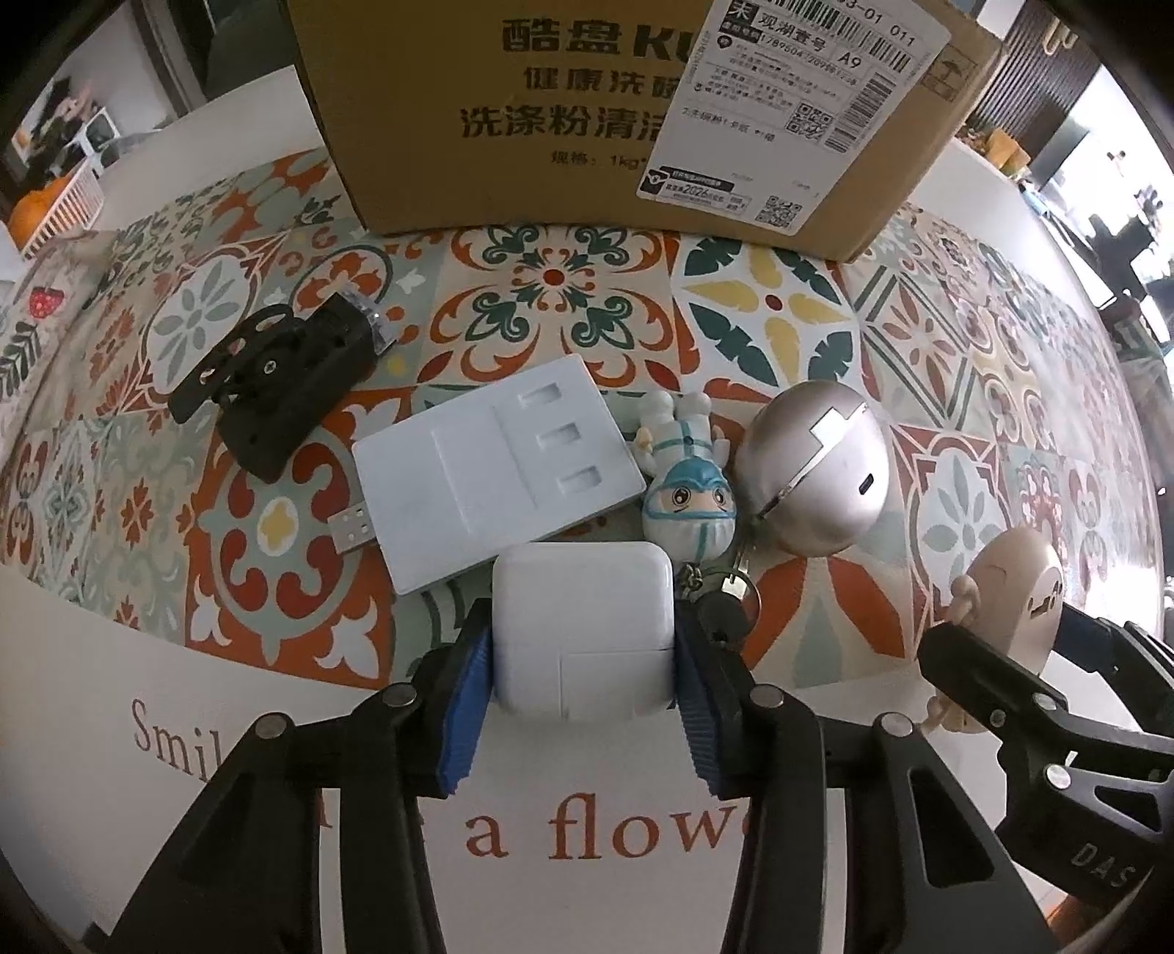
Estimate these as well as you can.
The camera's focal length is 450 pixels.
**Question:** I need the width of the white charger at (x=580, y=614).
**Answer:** Side to side, the width of the white charger at (x=580, y=614) is about 4.3cm.

